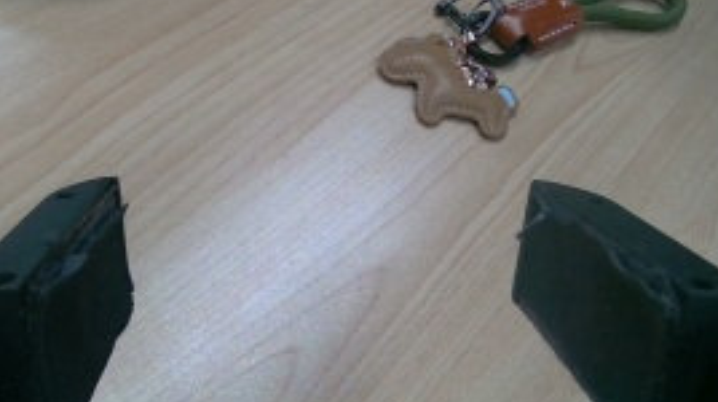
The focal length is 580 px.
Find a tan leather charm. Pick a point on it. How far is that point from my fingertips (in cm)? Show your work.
Where the fingertips would meet: at (312, 200), depth ≈ 10.8 cm
Tan leather charm: at (419, 62), depth ≈ 23.6 cm
Ahead = object depth - fingertip depth = 23.6 - 10.8 = 12.8 cm
Right of the fingertips ≈ 4.9 cm
Down from the fingertips ≈ -6.1 cm
Straight-line distance = √(ahead² + right² + down²) = √(12.8² + 4.9² + (-6.1)²) = 15.0 cm
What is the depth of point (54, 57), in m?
0.224
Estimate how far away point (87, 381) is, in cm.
8.8
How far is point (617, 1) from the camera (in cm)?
28.0
